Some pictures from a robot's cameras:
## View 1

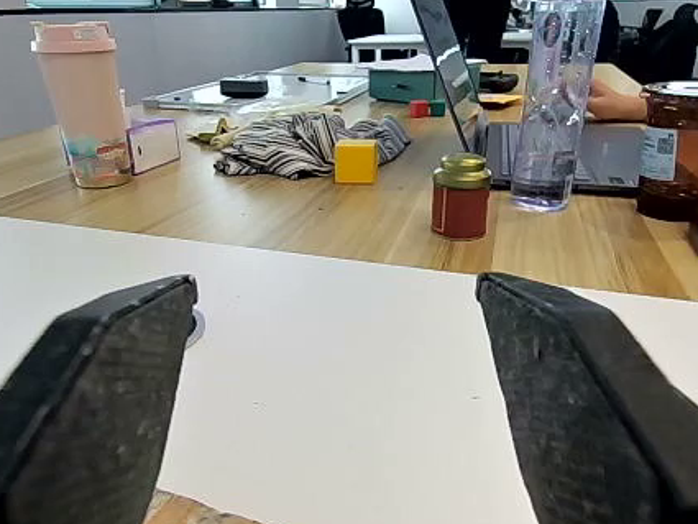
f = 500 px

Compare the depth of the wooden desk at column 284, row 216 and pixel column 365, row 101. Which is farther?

pixel column 365, row 101

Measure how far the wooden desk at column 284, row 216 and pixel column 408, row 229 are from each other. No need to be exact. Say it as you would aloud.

thirteen centimetres

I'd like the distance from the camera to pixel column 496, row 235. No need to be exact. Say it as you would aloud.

forty-seven centimetres

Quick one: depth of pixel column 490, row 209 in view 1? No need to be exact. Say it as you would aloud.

fifty-three centimetres

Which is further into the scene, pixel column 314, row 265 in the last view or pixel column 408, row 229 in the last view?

pixel column 408, row 229 in the last view

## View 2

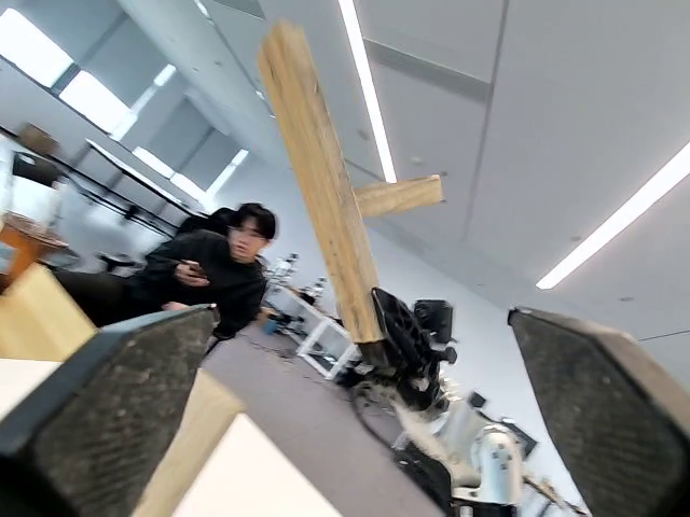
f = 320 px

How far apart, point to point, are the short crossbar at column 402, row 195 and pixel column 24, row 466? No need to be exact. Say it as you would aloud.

twenty-nine centimetres

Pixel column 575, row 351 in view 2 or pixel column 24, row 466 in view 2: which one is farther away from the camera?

pixel column 575, row 351 in view 2

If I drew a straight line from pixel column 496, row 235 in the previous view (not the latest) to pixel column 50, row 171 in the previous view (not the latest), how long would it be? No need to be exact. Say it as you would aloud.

sixty centimetres

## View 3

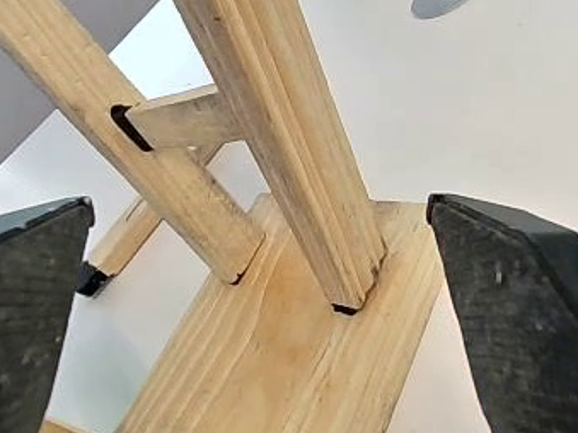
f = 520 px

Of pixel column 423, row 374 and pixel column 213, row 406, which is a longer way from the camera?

pixel column 213, row 406

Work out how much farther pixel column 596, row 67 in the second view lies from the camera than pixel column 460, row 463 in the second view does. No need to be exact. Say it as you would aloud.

one hundred nineteen centimetres

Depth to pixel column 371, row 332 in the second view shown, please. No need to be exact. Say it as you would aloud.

twenty-four centimetres

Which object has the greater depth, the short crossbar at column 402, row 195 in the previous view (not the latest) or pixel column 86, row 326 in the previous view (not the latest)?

pixel column 86, row 326 in the previous view (not the latest)

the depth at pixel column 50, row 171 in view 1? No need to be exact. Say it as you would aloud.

sixty-eight centimetres

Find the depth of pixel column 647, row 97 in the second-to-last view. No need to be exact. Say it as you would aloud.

one hundred forty-nine centimetres

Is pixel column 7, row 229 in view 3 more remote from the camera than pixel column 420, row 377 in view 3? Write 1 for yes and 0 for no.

0

